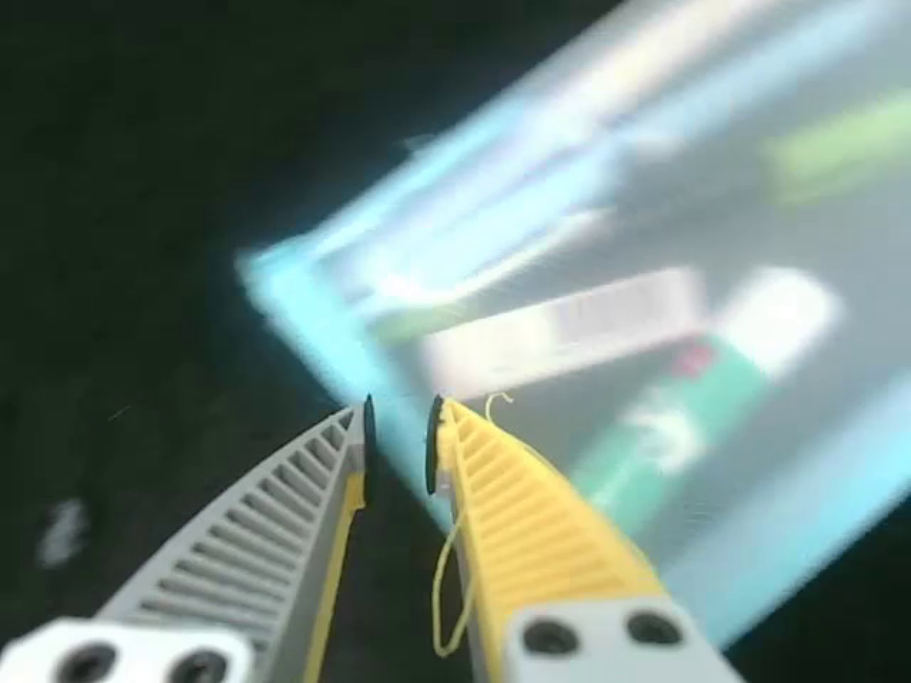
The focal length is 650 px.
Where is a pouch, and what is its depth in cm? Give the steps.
Location: (642, 256)
Opposite edges: (529, 72), (851, 541)
Apparent size = √((851 − 529)² + (541 − 72)²) = 569 px
Physical size ≈ 13.9 cm
Depth = focal length × physical size ÷ apparent size = 650 × 13.9 ÷ 569 = 15.9 cm
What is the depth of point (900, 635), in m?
0.162
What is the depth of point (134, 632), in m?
0.073
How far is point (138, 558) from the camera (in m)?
0.151
